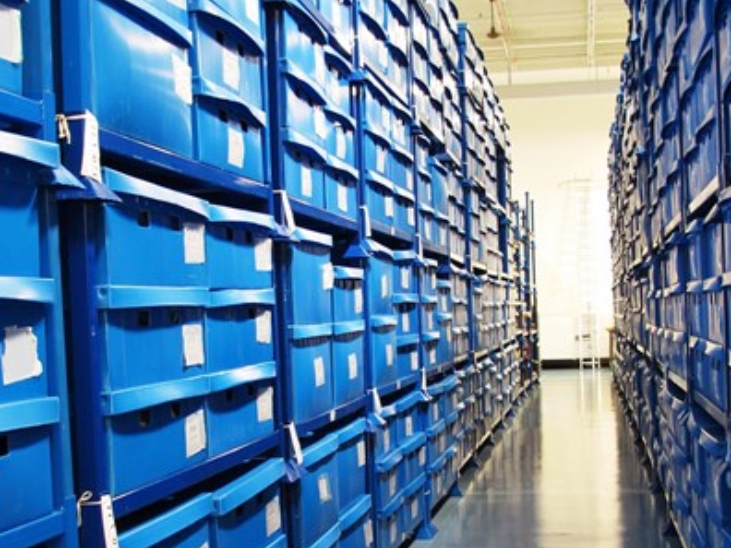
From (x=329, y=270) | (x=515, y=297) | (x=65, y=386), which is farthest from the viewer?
(x=515, y=297)

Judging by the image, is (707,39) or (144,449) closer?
(144,449)

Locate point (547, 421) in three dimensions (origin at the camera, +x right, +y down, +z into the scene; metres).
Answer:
(2.10, 1.71, 10.48)

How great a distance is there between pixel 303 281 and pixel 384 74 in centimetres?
197

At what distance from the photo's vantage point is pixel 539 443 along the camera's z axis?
8.82 meters

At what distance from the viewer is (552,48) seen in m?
15.9

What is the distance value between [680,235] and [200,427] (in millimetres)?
2789

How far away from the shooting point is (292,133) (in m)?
3.17

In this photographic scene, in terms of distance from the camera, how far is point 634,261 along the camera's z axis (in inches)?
311

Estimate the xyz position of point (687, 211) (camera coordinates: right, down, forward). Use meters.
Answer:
(1.44, -0.28, 4.06)

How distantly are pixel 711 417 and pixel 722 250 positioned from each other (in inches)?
46.9

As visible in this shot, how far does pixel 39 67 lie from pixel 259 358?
1.32 meters

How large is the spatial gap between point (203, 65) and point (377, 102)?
237 cm

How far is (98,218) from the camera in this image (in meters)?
1.92

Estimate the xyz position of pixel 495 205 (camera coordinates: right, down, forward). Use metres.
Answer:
(1.42, -0.75, 9.85)

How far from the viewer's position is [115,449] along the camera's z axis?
1940 mm

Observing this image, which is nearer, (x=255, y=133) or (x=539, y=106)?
(x=255, y=133)

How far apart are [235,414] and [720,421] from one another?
184 centimetres

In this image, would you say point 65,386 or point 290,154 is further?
point 290,154

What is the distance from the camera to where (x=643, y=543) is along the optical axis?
16.6 ft

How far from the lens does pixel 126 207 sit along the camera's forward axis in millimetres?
2031

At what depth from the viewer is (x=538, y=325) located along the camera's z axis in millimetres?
17206

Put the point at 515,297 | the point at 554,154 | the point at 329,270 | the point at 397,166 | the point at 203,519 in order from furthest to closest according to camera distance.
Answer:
the point at 554,154
the point at 515,297
the point at 397,166
the point at 329,270
the point at 203,519
